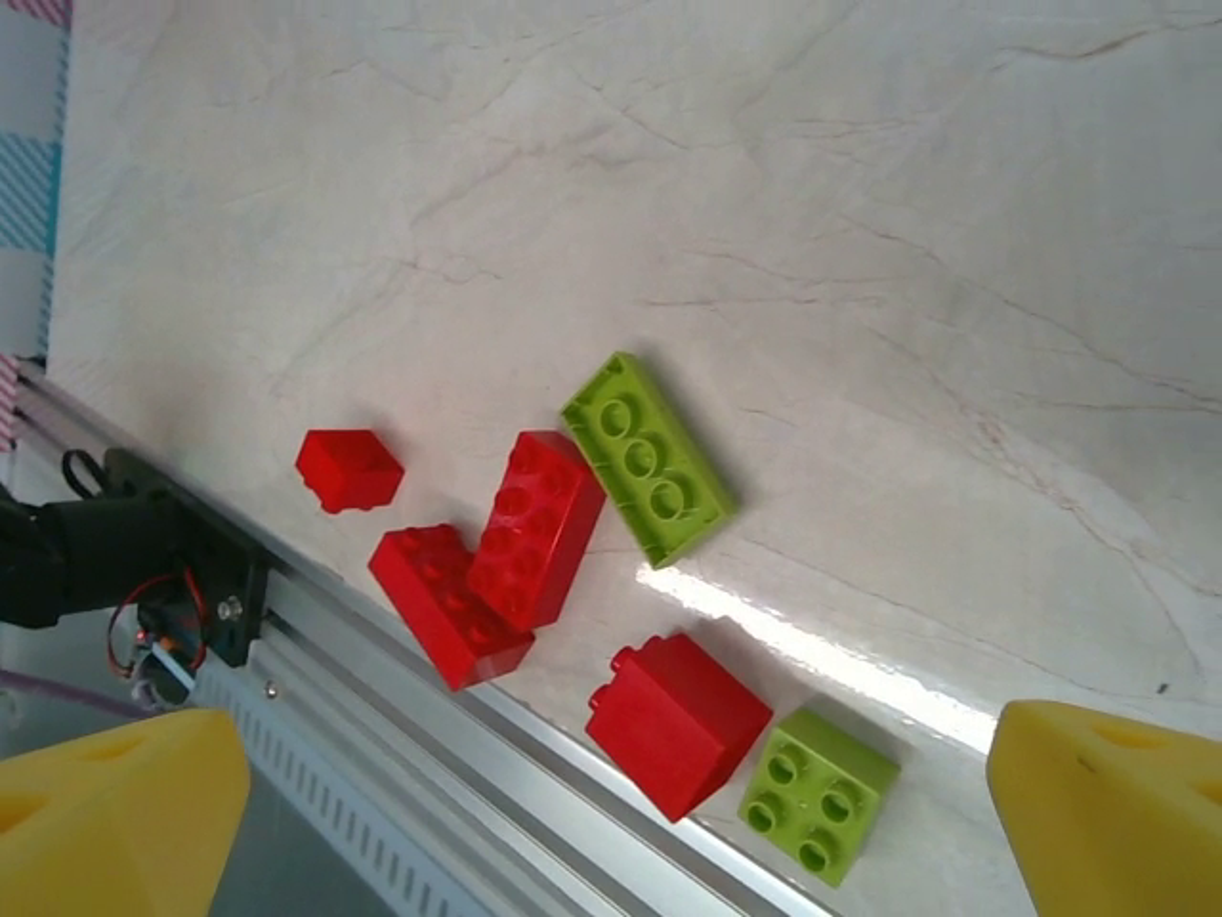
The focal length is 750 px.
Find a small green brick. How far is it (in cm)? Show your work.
Position in the image: (816, 791)
Edges: (781, 849), (849, 736)
Size in the image = √((849 − 781)² + (849 − 736)²) = 132 px
Actual size ≈ 3.5 cm
Depth = focal length × actual size ÷ size in the image = 750 × 3.5 ÷ 132 = 19.9 cm
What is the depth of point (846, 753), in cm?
20.2
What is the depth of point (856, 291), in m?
0.207
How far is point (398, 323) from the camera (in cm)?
32.6
